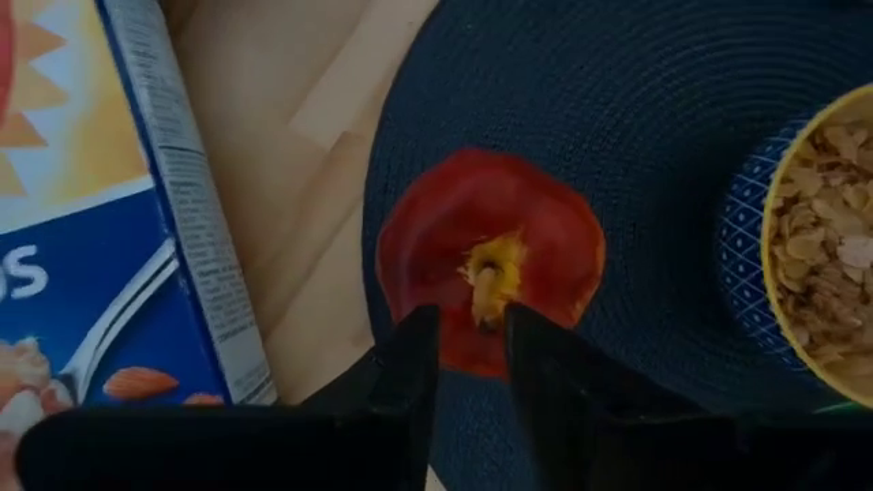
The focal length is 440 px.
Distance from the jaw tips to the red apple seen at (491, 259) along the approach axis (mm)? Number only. 18
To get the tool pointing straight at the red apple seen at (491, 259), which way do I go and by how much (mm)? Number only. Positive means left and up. [-4, 11]
